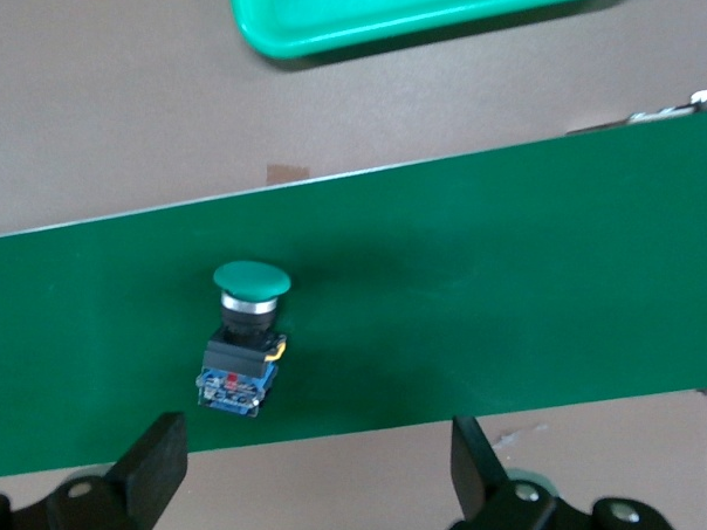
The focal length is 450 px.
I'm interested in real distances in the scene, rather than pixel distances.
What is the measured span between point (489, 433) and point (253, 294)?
0.218 m

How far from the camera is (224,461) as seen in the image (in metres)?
0.357

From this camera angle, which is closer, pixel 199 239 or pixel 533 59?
pixel 199 239

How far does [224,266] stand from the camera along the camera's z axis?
0.248 metres

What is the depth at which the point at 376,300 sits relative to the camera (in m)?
0.249

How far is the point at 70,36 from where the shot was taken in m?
0.295

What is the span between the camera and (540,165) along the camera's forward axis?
0.231 m

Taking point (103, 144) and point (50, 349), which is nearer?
point (50, 349)

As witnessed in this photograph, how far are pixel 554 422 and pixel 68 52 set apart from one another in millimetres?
429

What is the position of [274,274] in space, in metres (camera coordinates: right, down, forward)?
(-0.043, 0.005, 0.245)

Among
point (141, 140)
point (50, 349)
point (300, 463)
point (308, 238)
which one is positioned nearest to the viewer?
point (308, 238)

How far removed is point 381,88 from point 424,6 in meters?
0.053

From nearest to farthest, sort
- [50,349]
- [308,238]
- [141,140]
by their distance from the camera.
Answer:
[308,238], [50,349], [141,140]

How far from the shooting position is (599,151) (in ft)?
0.747

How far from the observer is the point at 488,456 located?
0.122 meters

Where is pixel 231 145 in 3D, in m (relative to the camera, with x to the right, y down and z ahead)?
(-0.082, -0.081, 0.305)

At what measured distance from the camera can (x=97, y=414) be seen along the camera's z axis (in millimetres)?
272

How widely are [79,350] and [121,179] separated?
120 mm

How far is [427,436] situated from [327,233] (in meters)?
0.192

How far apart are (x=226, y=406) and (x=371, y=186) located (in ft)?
0.464

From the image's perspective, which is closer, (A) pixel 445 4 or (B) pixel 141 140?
(A) pixel 445 4

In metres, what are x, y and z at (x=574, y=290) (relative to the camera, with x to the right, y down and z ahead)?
(0.119, 0.014, 0.243)

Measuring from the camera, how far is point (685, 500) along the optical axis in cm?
34.4
